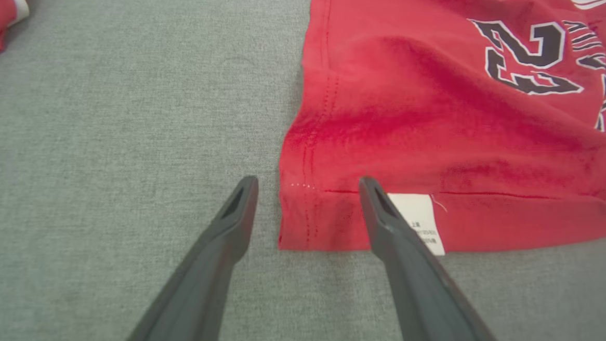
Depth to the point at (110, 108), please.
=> 139 millimetres.
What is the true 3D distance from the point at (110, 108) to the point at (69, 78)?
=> 38 millimetres.
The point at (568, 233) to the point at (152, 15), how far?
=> 324 millimetres.
